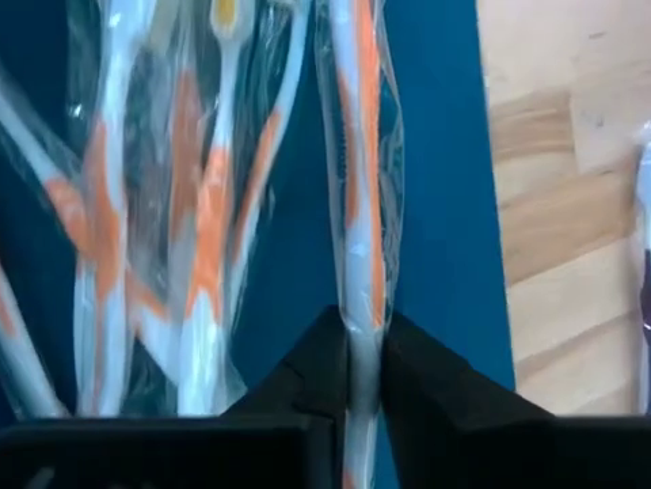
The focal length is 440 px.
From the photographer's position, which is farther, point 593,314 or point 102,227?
point 593,314

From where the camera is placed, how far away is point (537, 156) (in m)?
0.205

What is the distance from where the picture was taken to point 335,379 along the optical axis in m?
0.069

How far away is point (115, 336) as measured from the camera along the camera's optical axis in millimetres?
154

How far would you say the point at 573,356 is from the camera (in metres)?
0.238

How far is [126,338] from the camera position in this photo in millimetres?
155

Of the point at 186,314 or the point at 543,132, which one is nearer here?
the point at 186,314

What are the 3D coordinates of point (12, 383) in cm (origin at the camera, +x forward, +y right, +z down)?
(15.7, -11.4, 5.1)

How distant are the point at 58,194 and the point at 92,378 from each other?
67 millimetres

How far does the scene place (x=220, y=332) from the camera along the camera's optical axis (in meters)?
0.163

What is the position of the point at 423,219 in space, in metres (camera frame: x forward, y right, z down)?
(0.193, 0.043, -0.011)

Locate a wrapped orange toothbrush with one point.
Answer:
[360, 204]

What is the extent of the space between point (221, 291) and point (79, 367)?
60 millimetres

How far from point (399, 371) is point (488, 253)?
14.4 cm

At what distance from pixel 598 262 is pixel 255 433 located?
244 millimetres

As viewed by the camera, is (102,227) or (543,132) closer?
(102,227)

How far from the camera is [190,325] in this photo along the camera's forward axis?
6.23 inches

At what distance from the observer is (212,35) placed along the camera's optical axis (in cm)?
14.9
